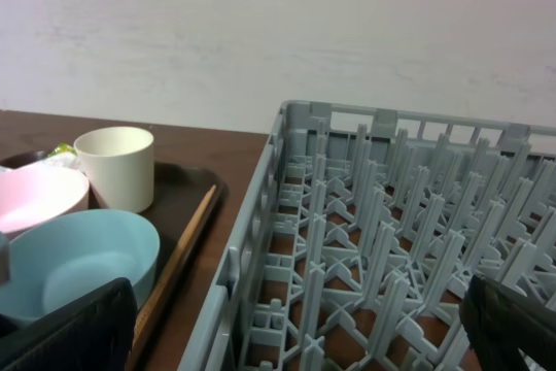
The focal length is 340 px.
Aligning the TCP with the light-blue bowl @ (80, 263) requires a shift to the left.
Of the pink bowl @ (23, 196) and the cup @ (119, 165), the fingertips are closer to the cup.
The light-blue bowl @ (80, 263) lies ahead of the gripper tips, along the gripper axis, by 0.175 m.
